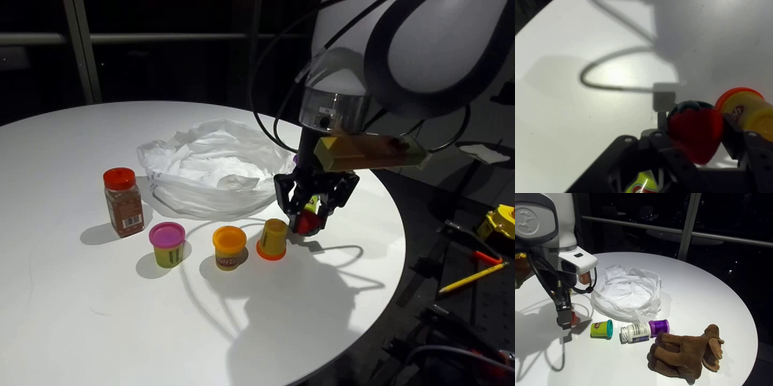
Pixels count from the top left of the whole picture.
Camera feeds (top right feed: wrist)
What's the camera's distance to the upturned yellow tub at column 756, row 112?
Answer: Approximately 14.7 cm.
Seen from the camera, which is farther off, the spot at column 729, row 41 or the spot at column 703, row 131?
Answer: The spot at column 729, row 41, I'd say.
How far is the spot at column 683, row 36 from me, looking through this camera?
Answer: 18.9 cm.
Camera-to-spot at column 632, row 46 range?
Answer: The depth is 19.4 cm.
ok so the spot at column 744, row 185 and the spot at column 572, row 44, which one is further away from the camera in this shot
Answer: The spot at column 572, row 44 is the more distant one.
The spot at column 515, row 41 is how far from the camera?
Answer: The camera is 20.2 cm from the spot at column 515, row 41.
